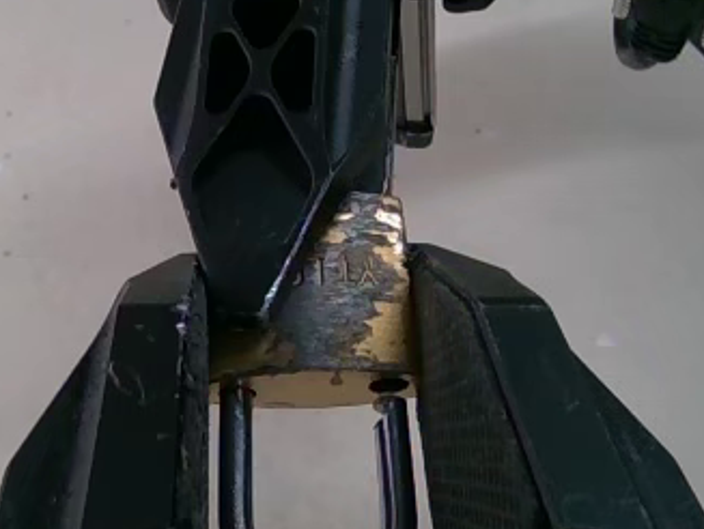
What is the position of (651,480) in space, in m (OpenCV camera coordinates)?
(0.022, 0.016, 0.067)

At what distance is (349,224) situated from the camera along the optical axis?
3.90 inches

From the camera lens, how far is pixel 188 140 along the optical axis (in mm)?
99

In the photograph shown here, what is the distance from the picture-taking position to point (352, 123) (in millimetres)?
103

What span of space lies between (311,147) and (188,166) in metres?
0.015

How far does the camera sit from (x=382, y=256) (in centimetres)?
9.7

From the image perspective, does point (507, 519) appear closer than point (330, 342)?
Yes

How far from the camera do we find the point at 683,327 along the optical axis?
10.30 inches

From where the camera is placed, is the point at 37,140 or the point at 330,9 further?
the point at 37,140

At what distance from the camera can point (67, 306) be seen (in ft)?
0.861

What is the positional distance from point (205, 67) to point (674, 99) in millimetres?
268

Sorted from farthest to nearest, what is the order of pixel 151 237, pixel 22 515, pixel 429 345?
pixel 151 237, pixel 429 345, pixel 22 515

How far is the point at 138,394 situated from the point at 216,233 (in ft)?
0.107

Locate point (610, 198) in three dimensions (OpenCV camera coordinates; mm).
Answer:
(84, -22, 296)

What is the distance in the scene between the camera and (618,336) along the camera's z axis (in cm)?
25.9

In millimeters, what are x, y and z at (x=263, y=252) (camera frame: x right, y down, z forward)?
(-10, -1, 92)

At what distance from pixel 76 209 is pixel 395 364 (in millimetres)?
224

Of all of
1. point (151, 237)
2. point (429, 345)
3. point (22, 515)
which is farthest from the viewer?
point (151, 237)

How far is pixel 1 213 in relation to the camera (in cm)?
28.9

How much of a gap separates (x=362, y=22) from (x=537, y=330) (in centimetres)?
5.1

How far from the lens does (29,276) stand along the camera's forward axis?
0.886 ft

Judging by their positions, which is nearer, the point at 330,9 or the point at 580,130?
the point at 330,9
